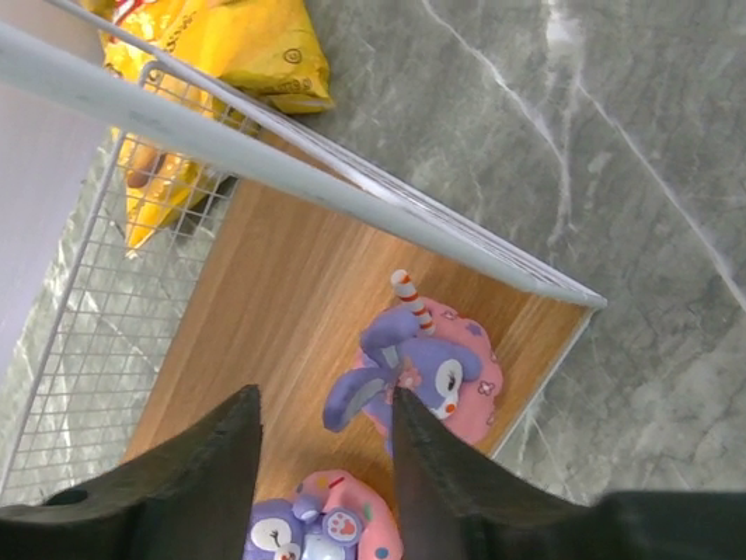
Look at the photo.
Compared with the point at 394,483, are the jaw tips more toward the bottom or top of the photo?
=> Top.
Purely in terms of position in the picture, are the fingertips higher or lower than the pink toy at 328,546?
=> Higher.
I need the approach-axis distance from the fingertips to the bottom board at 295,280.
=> 4.5 inches.
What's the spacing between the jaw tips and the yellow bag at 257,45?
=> 7.9 inches.
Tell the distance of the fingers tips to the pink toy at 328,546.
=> 3.9 inches.
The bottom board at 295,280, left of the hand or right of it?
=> Left.
